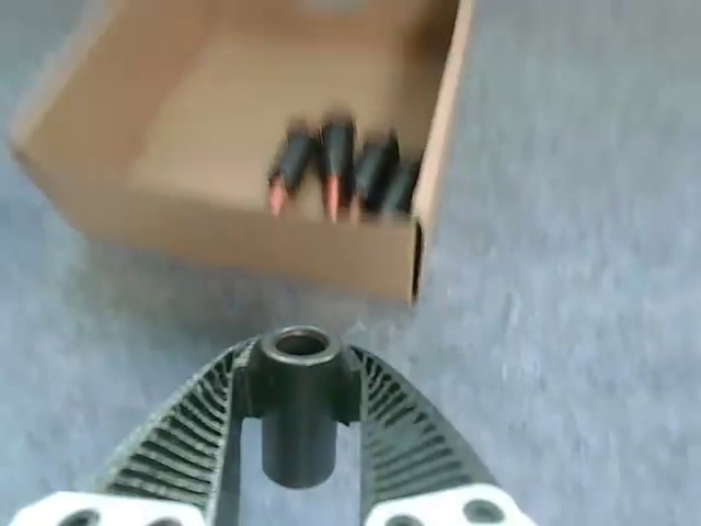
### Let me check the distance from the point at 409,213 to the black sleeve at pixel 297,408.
It comes to 6.2 in.

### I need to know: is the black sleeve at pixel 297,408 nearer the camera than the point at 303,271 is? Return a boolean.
True

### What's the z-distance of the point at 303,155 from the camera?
10.7 in or so.

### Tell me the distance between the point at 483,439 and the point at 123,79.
Roughly 10.1 in in a straight line.

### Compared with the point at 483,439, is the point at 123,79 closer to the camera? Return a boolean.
False

